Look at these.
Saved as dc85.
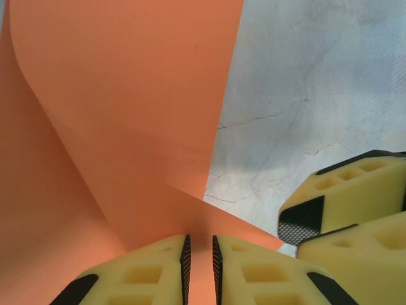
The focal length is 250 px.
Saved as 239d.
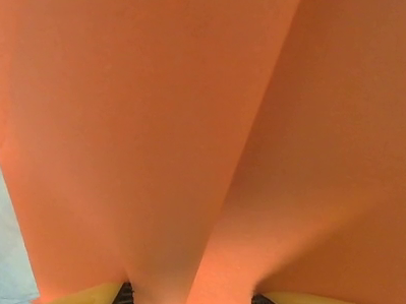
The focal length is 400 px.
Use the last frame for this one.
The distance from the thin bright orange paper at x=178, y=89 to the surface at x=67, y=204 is 0.04 m.
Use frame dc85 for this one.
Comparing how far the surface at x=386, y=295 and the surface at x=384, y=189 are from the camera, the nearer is the surface at x=386, y=295.
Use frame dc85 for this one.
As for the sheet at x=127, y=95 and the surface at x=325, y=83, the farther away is the surface at x=325, y=83.
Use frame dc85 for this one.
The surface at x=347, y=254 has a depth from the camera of 0.08 m.
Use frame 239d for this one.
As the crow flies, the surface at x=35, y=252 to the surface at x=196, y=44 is 0.08 m.
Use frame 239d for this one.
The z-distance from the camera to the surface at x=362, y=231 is 0.07 m.
